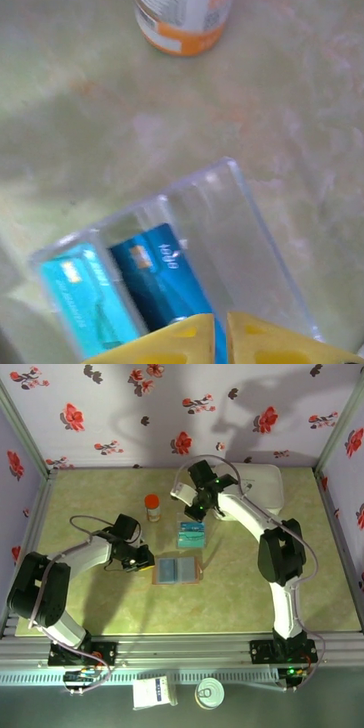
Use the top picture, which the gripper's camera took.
> What move in the plane perpendicular to the gripper's axis makes the tool tip face the bottle @ (186, 16) head-on?
1.5 cm to the left and 8.0 cm up
> How far laterally do the gripper fingers have to travel to be aligned with the credit cards @ (91, 301)?
6.1 cm to the left
